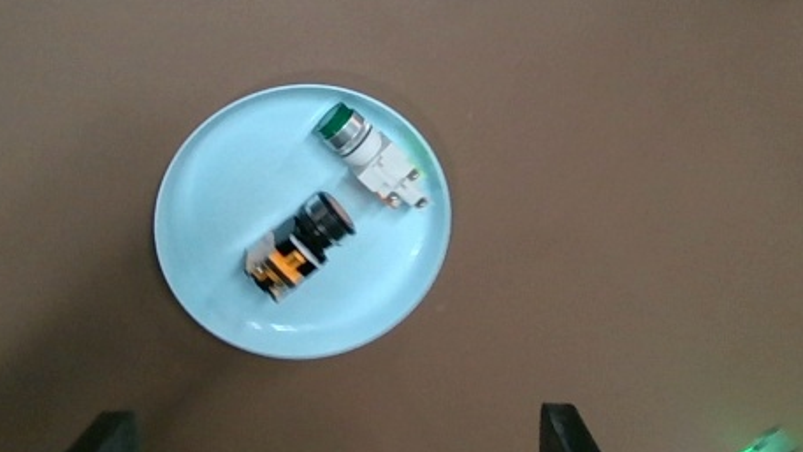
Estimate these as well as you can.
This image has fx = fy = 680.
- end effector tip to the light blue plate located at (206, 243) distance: 291 mm
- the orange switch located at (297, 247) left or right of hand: left
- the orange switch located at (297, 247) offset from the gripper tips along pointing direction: 247 mm
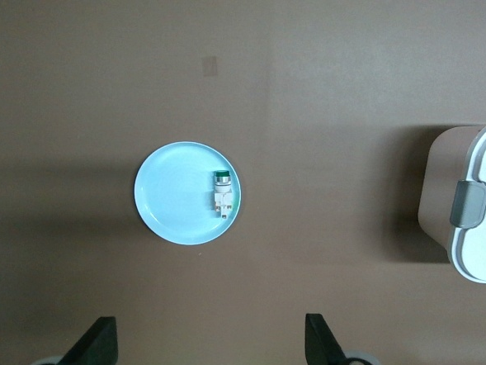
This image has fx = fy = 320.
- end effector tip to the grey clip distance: 424 mm
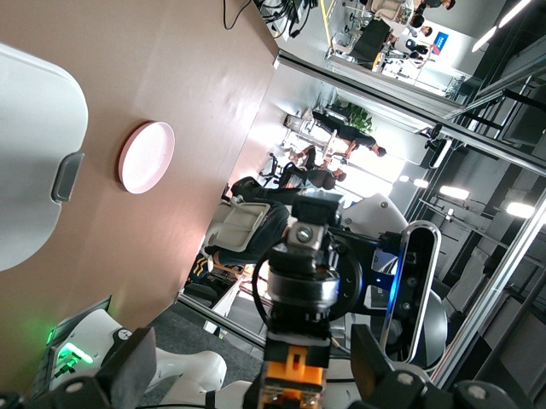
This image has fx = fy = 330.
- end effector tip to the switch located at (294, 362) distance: 67 mm
